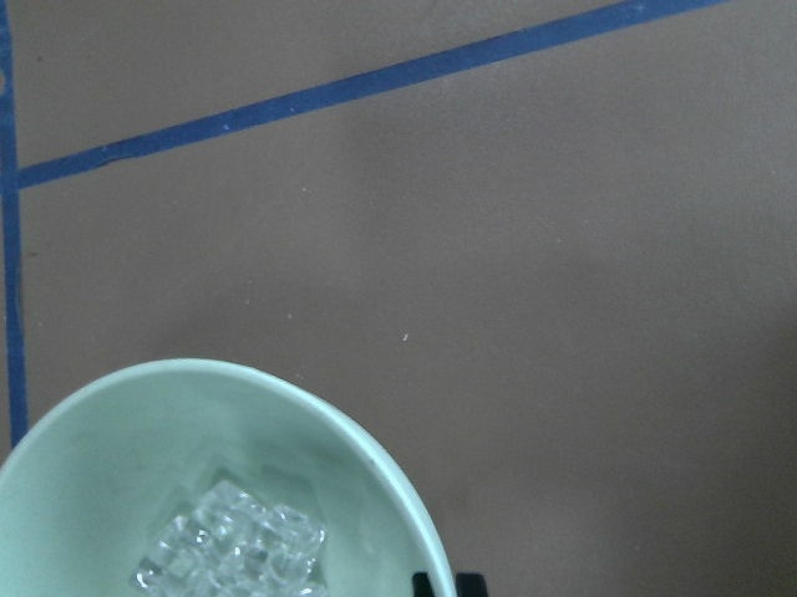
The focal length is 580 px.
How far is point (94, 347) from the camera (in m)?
0.249
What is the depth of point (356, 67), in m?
0.236
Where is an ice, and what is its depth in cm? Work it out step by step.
Pixel: (233, 547)
Endpoints: (157, 539), (324, 539)
Span in pixels = 324 - 157 = 167 px
Actual span: about 5.9 cm
Depth = focal length * actual span / span in pixels = 580 * 5.9 / 167 = 20.5 cm
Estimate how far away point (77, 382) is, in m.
0.249
